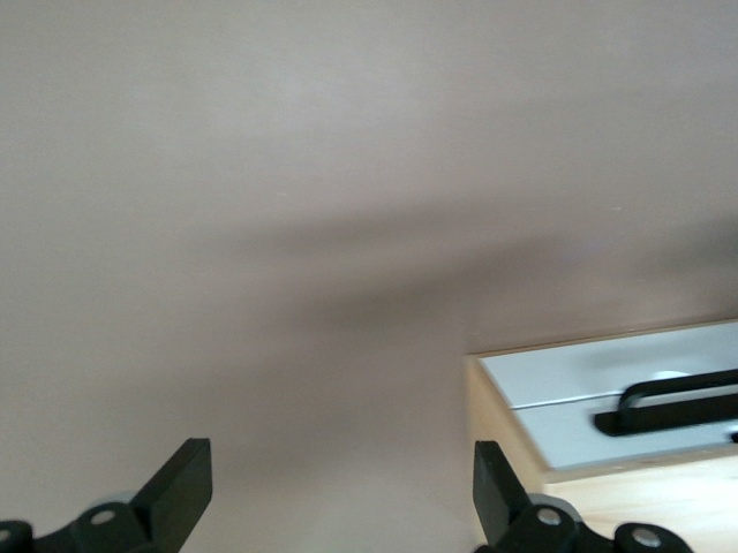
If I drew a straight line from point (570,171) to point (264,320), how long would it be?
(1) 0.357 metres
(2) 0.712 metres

(1) 0.357 metres

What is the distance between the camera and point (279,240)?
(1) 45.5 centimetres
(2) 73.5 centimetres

(1) 45.5 centimetres

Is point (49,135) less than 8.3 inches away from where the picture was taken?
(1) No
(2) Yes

(1) No

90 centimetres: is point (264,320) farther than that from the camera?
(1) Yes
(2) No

(2) No

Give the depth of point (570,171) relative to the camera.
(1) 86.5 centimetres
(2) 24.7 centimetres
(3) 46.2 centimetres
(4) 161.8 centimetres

(3) 46.2 centimetres

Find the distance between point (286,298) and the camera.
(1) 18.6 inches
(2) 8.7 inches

(1) 18.6 inches

